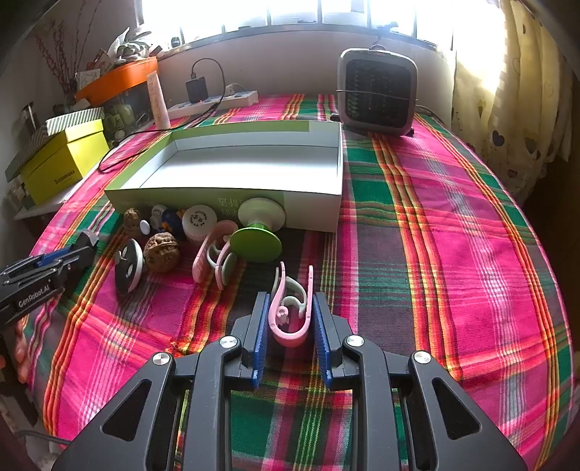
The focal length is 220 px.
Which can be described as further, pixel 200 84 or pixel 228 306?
pixel 200 84

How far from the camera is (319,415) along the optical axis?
0.086 meters

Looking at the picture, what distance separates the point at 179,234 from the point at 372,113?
294mm

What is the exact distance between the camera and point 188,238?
0.511ft

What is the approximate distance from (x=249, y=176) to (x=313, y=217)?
9.9 cm

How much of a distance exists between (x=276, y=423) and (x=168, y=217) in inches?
6.38

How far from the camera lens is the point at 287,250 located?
0.514 ft

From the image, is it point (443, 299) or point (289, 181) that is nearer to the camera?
point (443, 299)

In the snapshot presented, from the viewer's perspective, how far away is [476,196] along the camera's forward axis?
7.47 inches

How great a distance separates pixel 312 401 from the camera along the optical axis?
91 millimetres

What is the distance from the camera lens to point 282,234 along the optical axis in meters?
0.167

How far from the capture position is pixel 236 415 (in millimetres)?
87

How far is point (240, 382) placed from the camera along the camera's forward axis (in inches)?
2.47

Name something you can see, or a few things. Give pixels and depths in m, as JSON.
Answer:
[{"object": "green spool", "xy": [256, 245], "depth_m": 0.138}, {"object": "white cap", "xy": [199, 219], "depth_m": 0.155}, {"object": "open green-sided box", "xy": [312, 210], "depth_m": 0.154}, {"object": "grey fan heater", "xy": [377, 94], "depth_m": 0.242}]

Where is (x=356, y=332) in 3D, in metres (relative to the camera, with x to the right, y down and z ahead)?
(0.039, 0.050, 0.115)

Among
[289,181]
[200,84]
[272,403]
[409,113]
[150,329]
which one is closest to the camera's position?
[272,403]

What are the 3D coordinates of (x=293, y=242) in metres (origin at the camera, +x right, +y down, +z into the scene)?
(0.004, 0.000, 0.161)

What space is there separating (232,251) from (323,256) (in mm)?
61
